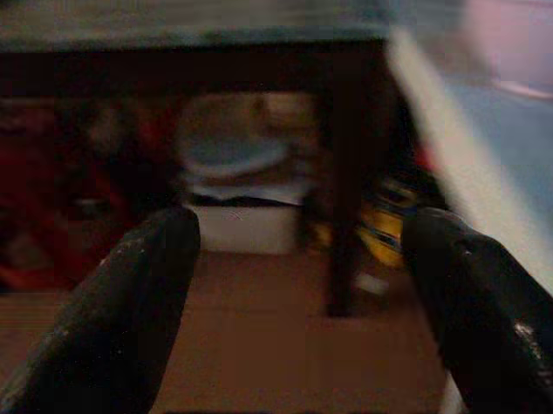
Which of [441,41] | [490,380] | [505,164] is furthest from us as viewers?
[441,41]

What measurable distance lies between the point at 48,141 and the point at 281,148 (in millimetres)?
550

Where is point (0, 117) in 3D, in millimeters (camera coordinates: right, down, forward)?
(-658, -215, 852)

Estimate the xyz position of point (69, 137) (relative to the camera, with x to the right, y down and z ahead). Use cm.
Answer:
(-50.4, -17.0, 86.6)

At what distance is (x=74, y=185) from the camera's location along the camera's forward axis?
94.0 cm

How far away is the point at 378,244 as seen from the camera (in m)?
0.862

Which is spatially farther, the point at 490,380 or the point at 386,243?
the point at 386,243

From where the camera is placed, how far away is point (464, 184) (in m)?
0.192

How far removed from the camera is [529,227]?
149 millimetres

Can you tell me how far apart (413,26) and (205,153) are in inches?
24.65

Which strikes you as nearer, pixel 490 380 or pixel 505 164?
pixel 490 380

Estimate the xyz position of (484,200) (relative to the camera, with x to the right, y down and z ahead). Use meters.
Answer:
(0.102, -0.003, 0.172)

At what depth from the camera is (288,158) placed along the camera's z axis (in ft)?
3.025

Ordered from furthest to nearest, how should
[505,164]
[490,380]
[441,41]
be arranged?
[441,41] → [505,164] → [490,380]

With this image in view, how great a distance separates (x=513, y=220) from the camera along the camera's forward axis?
0.505 feet

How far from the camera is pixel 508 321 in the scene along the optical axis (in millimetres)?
60

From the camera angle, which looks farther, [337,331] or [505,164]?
[337,331]

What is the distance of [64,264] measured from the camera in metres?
0.876

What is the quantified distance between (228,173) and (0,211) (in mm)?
615

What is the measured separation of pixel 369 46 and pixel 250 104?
0.669 m

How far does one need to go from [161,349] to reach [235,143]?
0.879 metres

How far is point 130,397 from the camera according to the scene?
64mm

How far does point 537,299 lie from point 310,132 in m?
0.959
